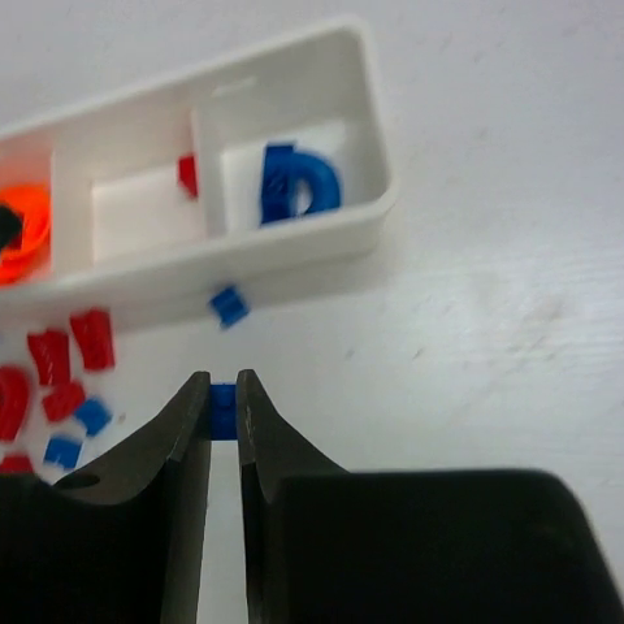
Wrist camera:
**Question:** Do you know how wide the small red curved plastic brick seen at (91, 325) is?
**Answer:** Around 0.019 m, I'd say.

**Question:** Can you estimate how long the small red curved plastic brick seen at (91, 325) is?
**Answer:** 0.033 m.

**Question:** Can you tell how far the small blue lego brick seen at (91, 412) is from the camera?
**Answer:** That's 0.283 m.

